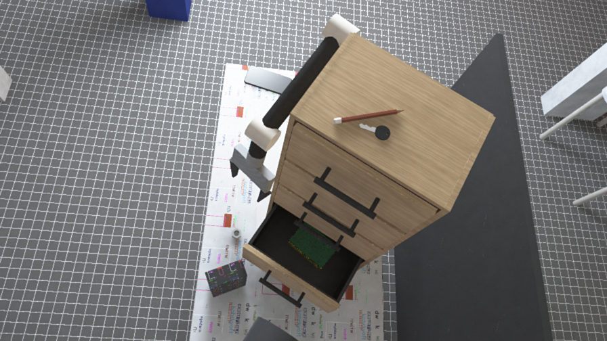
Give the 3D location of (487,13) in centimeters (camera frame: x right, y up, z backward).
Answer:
(110.2, 94.4, -262.0)

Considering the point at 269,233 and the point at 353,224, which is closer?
the point at 353,224

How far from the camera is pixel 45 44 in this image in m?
2.112

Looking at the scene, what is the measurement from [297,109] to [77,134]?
1643mm

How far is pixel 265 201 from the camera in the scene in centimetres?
129.3

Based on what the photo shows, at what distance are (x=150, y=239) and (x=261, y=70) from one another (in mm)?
893

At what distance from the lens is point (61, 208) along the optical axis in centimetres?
183.6

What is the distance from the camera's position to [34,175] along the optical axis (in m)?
1.871

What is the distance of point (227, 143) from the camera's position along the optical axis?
134.7cm

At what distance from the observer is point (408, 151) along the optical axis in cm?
67.3

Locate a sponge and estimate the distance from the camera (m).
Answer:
(311, 247), 1.087 m

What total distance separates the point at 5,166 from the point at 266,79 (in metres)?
1.261

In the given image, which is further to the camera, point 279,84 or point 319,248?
point 279,84

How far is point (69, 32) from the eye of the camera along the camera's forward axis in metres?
2.158

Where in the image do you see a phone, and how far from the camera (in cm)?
(266, 80), 144.3 cm

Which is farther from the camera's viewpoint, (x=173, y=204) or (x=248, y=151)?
(x=173, y=204)

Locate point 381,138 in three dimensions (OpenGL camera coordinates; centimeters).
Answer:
(11.9, 4.9, -67.1)

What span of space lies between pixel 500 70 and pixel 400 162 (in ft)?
2.487

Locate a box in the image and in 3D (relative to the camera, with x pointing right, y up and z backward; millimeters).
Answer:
(226, 278), at (-179, -252, -1019)

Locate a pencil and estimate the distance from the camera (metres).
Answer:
(366, 116), 0.676 metres

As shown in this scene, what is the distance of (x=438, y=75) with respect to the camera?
2.390m
